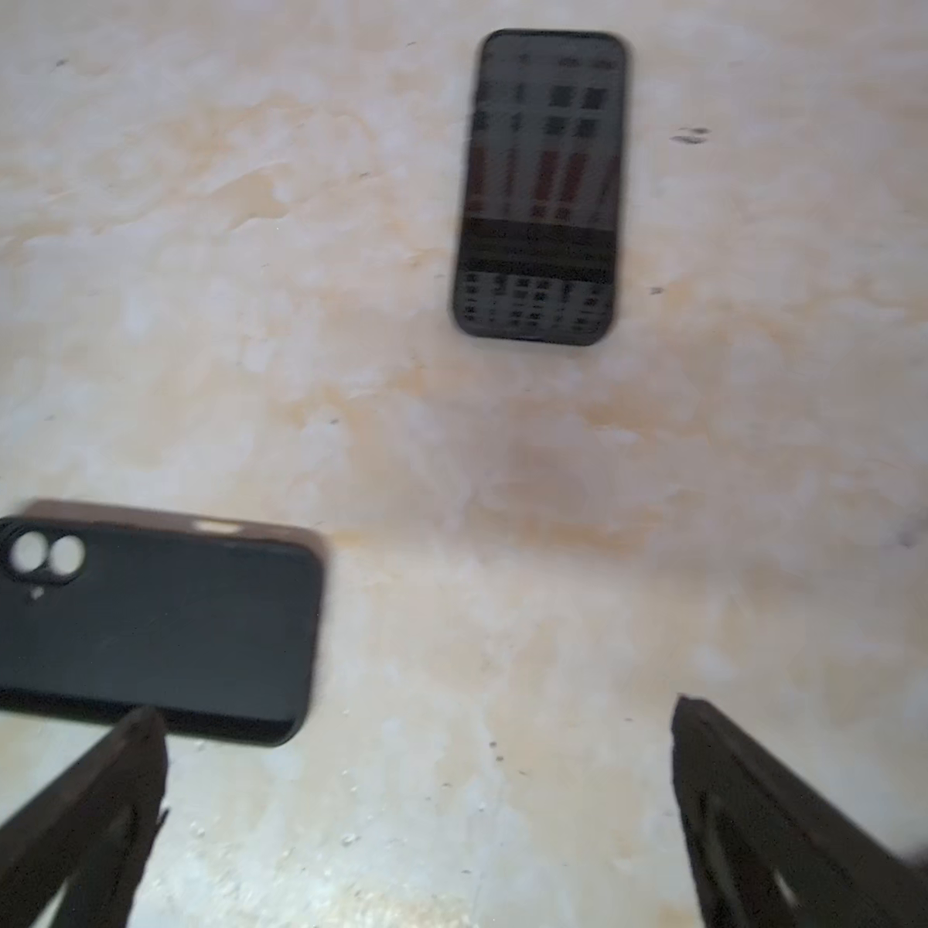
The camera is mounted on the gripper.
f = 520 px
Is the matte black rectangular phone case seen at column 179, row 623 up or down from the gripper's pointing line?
down
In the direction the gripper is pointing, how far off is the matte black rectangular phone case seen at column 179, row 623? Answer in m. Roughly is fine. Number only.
0.10
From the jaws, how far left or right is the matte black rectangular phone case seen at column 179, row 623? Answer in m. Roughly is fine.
0.10 to the left
